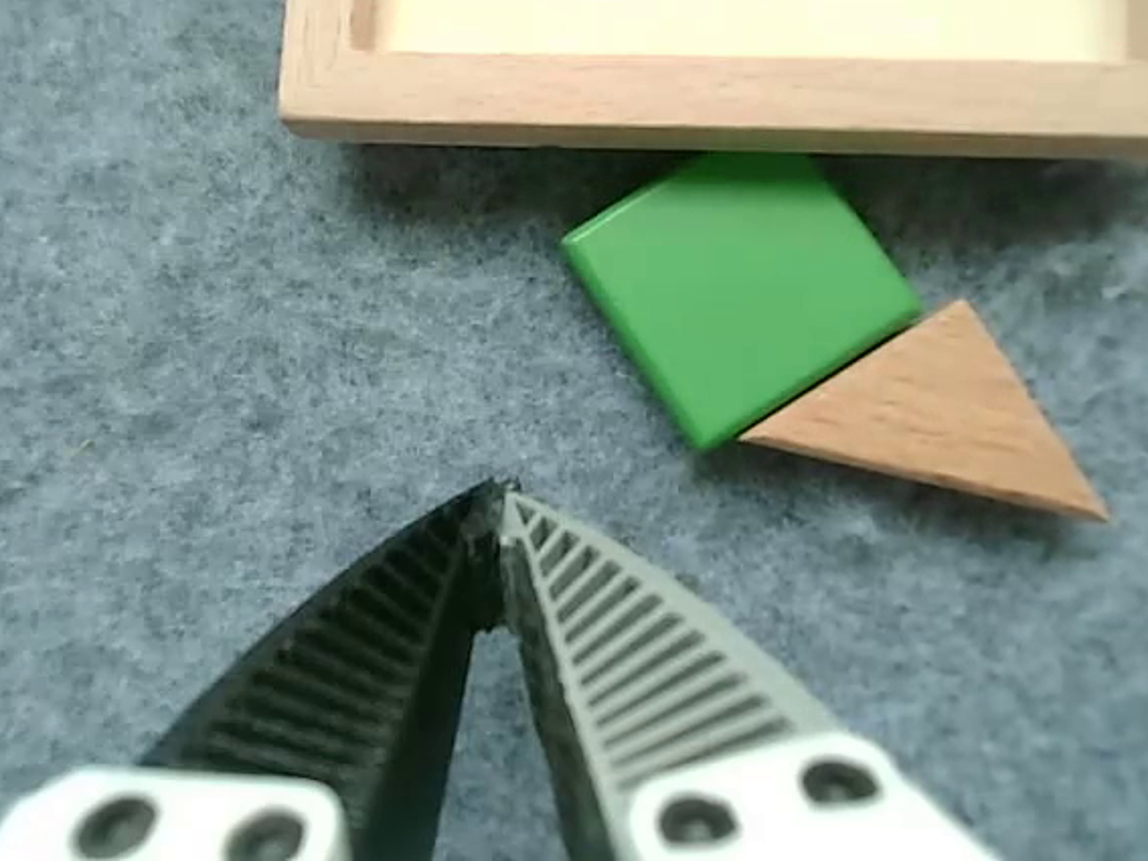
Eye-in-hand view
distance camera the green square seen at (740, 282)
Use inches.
4.8
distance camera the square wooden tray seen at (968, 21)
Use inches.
4.9
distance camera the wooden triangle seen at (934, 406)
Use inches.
4.7
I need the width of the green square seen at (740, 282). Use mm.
35
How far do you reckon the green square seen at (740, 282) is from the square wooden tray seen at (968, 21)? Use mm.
48
